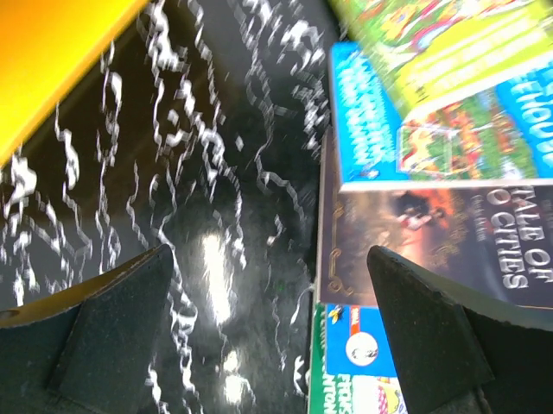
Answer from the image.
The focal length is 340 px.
Where is the blue book at x=490, y=140 left-right relative to the gripper fingers, and how far?
[A] 0.163 metres to the right
[B] 0.163 metres to the left
[A] 0.163 metres to the right

